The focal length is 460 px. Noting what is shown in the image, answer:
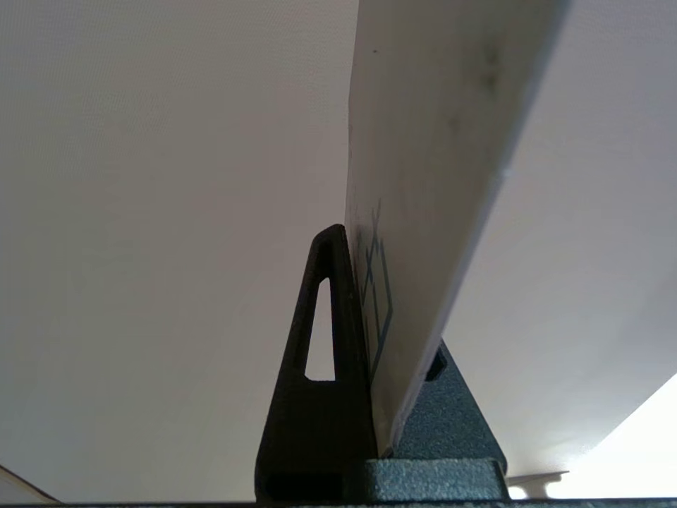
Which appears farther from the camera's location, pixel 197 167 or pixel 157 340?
pixel 157 340

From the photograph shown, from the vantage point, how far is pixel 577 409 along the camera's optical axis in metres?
0.699

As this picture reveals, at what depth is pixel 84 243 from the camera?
0.343 m

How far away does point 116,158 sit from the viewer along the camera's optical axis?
0.976ft

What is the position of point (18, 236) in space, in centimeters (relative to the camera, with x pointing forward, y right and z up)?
(32.9, -24.0, 1.3)

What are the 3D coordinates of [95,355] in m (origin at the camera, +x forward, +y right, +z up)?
(0.442, -0.242, -0.101)

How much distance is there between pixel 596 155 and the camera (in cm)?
35.7

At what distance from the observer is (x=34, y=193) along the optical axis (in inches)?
12.08

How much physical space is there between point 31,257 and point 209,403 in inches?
10.85

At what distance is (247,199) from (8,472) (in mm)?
592

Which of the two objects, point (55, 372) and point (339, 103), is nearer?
point (339, 103)

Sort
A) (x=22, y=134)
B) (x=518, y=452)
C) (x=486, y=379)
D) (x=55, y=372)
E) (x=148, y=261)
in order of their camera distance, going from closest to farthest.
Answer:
(x=22, y=134) → (x=148, y=261) → (x=55, y=372) → (x=486, y=379) → (x=518, y=452)

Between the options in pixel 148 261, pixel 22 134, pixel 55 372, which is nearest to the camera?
pixel 22 134

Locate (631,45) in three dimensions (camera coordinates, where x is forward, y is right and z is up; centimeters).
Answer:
(29.8, 18.2, 13.0)

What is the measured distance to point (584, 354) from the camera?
579 millimetres

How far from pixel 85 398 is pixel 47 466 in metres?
0.217

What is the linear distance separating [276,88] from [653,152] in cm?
29.0

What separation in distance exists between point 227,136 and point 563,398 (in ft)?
1.972

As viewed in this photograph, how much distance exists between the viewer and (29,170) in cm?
29.4

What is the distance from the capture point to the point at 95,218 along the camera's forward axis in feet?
1.078

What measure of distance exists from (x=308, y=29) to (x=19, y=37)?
15.7 centimetres

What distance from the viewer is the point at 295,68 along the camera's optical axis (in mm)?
275

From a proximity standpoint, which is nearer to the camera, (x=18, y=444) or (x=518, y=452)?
(x=18, y=444)
